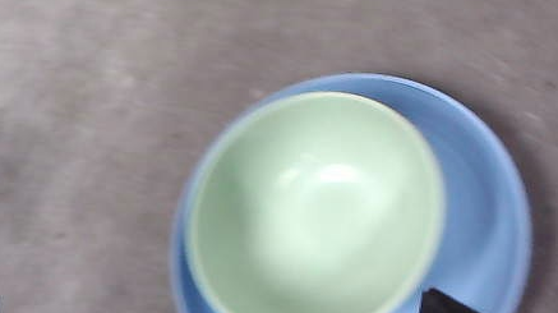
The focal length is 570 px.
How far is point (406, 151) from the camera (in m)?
0.304
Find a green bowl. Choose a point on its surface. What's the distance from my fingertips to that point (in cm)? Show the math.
Where the fingertips would meet: pixel (212, 309), depth: about 12.3 cm
Green bowl: pixel (316, 207), depth: about 36.5 cm
Ahead = object depth - fingertip depth = 36.5 - 12.3 = 24.2 cm
Right of the fingertips: about 6.7 cm
Down from the fingertips: about -0.6 cm
Straight-line distance = sqrt(ahead^2 + right^2 + down^2) = sqrt(24.2^2 + 6.7^2 + (-0.6)^2) = 25.1 cm
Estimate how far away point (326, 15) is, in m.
0.410
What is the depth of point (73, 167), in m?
0.471
